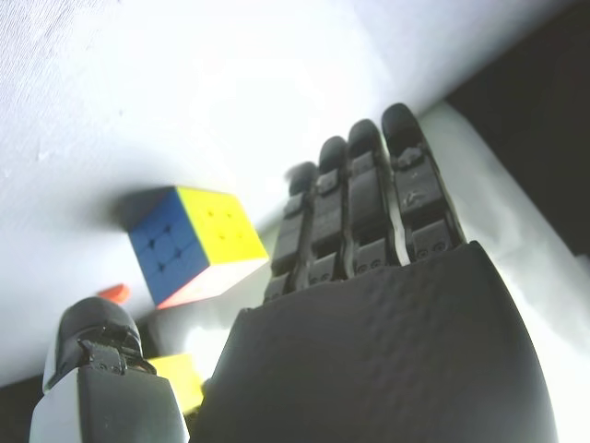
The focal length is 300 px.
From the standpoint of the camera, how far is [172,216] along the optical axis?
0.289 meters
